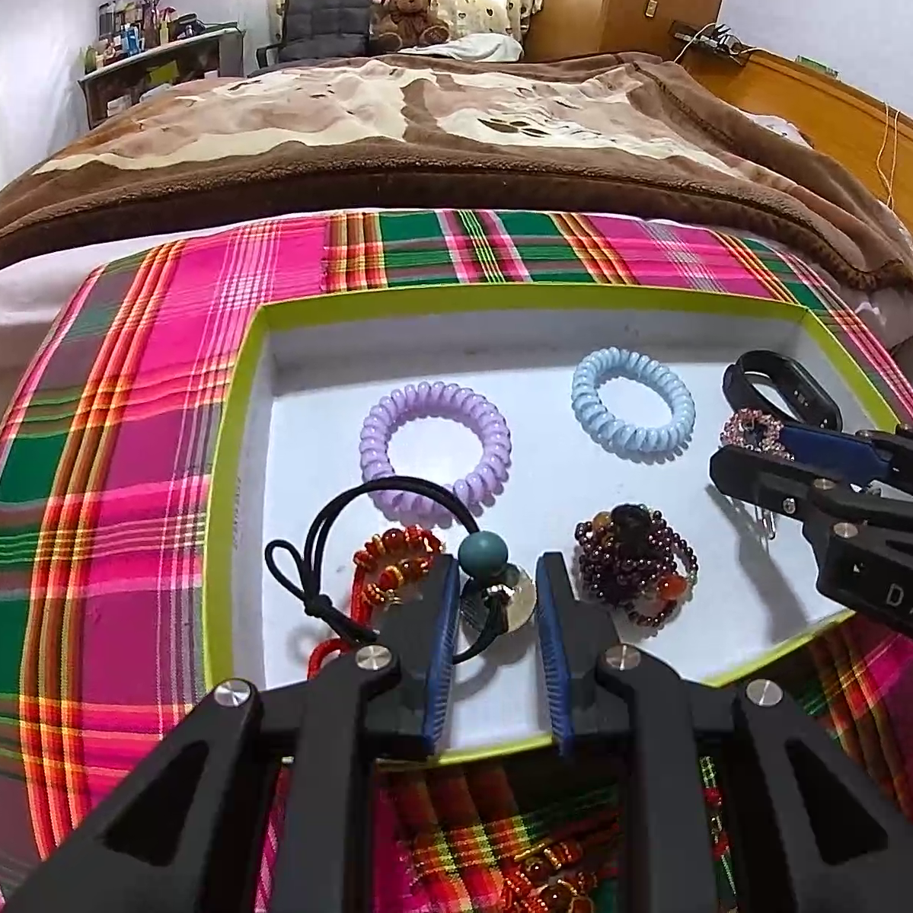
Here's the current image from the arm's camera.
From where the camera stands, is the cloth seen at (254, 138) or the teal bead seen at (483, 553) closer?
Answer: teal bead
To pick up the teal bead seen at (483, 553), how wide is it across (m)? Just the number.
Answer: 0.013
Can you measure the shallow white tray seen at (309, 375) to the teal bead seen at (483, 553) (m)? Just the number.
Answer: 0.103
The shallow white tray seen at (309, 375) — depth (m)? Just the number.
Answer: 0.171
